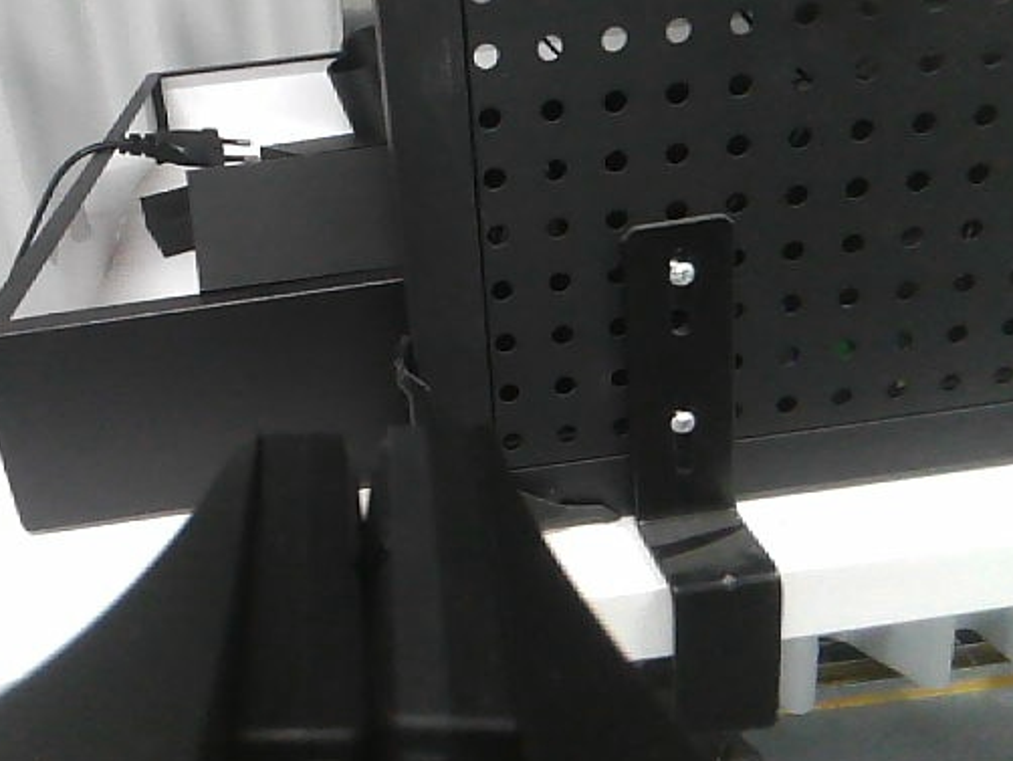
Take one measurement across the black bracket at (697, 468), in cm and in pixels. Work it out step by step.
Real size ≈ 14.6 cm
Edges: (664, 222), (732, 729)
Size in the image = √((732 - 664)² + (729 - 222)²) = 512 px
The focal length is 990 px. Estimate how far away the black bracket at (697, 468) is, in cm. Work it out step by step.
Distance = focal length × real size / size in the image = 990 × 14.6 / 512 = 28.2 cm
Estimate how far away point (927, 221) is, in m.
0.266
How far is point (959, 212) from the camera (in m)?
0.265
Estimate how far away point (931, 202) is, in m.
0.264
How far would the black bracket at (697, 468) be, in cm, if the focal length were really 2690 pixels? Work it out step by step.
Distance = focal length × real size / size in the image = 2690 × 14.6 / 512 = 76.7 cm
